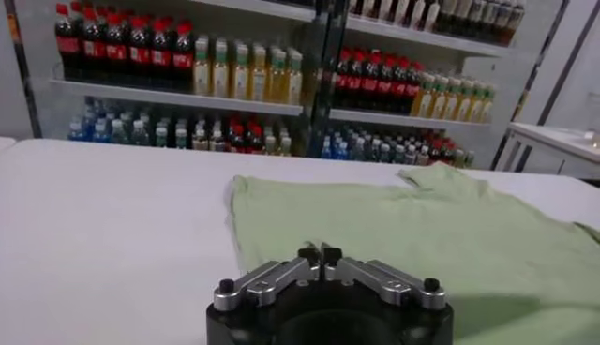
Taking the spot at pixel (291, 98) as the closer one, how much farther is the spot at pixel (347, 142)?
A: 11 centimeters B: 22 centimeters
B

Tell me the distance between the shirt near (422, 234) and the spot at pixel (347, 142).
A: 42 centimeters B: 108 centimeters C: 68 centimeters
B

Estimate how far from the lens the shirt near (422, 234) is.
A: 43 centimeters B: 24 centimeters
A

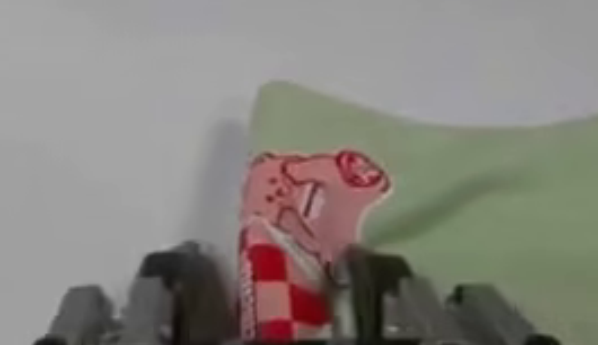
Tell me the distance between the spot at pixel (19, 177) and the spot at pixel (260, 104).
A: 4 centimeters B: 7 centimeters C: 10 centimeters
C

Estimate how far from the lens the spot at pixel (68, 100) is.
A: 30 centimeters B: 8 centimeters C: 12 centimeters D: 19 centimeters
A

